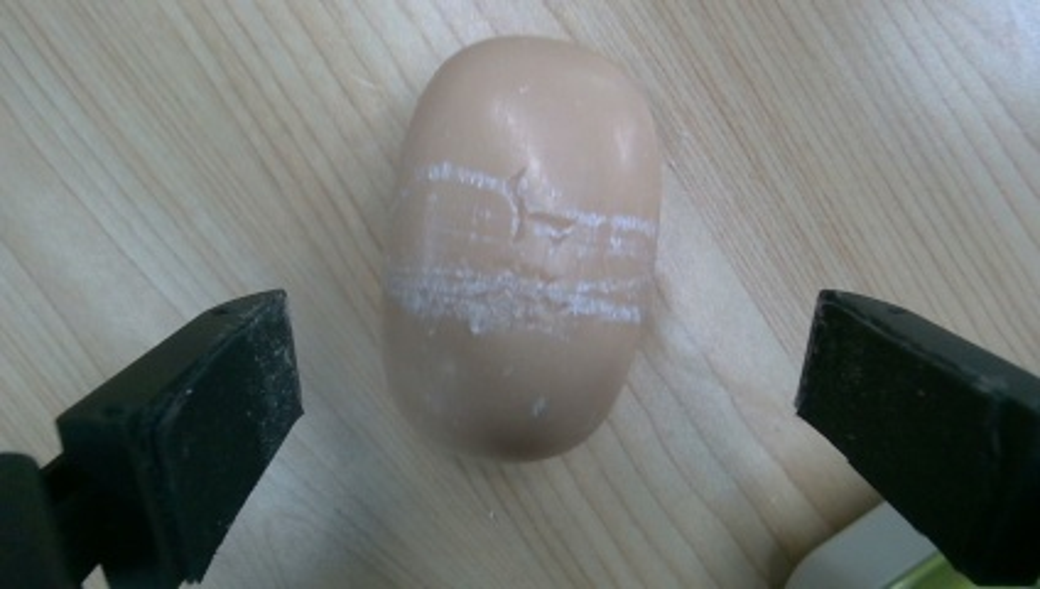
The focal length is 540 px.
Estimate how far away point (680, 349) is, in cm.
13.6
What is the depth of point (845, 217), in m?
0.136
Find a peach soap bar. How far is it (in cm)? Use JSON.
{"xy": [521, 246], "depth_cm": 10.3}
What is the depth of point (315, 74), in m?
0.124
